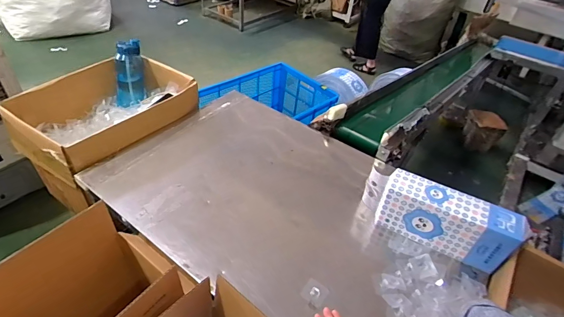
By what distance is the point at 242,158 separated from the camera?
48.11 inches

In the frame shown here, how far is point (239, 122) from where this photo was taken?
1.387 meters

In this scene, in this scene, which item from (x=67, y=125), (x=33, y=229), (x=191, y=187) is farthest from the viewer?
(x=33, y=229)

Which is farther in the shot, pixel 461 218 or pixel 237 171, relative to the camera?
pixel 237 171

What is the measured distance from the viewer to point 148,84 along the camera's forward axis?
5.359ft

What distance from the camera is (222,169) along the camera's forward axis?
1171 mm

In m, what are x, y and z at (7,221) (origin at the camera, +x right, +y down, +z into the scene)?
(-1.675, 0.386, 2.067)

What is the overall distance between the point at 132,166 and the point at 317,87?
1951mm

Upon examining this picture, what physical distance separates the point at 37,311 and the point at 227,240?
0.473 m

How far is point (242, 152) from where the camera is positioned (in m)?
1.236

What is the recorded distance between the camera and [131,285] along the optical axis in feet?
3.331

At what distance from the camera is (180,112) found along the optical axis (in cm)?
135.7

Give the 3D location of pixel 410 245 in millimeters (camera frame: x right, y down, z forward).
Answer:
(389, 263, 1024)

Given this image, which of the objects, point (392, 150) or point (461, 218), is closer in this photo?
point (461, 218)

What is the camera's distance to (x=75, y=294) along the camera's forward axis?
87.6 centimetres

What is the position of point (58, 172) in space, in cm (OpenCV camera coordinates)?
(-79.2, 4.9, 120.1)

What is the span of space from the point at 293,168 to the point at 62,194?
942 mm

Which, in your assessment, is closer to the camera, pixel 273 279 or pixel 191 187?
pixel 273 279

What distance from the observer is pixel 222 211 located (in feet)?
3.402

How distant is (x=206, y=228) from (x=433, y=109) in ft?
4.856

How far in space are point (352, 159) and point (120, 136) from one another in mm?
887

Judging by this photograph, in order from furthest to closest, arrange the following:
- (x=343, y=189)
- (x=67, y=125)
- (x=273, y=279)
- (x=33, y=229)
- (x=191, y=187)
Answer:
(x=33, y=229), (x=67, y=125), (x=343, y=189), (x=191, y=187), (x=273, y=279)

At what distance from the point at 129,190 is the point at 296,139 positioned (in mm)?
688
